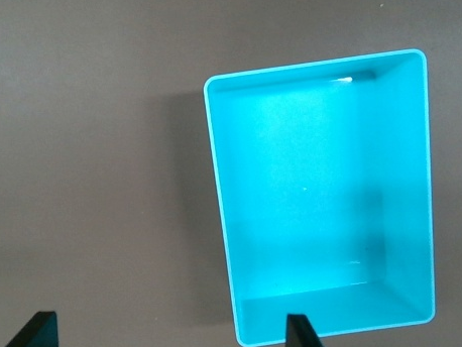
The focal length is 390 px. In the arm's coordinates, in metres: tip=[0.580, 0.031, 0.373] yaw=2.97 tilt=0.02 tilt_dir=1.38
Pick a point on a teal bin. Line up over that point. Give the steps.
Teal bin: pixel (321, 143)
Where the gripper would land: (190, 187)
Offset right in the picture ~ 0.175 m
Offset up in the picture ~ 0.057 m
Picture right, in the arm's axes = (cos(yaw), sin(yaw)) = (cos(2.97), sin(2.97)) = (-0.985, 0.171)
Picture up, in the arm's axes = (-sin(yaw), cos(yaw)) = (-0.171, -0.985)
Move = offset right * picture right + offset up * picture up = 0.175 * (-0.985, 0.171) + 0.057 * (-0.171, -0.985) = (-0.182, -0.026) m
Goal = tip + move = (0.580, 0.031) + (-0.182, -0.026) = (0.398, 0.005) m
Distance to move = sqrt((-0.182)**2 + (-0.026)**2) = 0.184 m
Lined up before the move (within 0.02 m)? 0.184 >= 0.02, so no
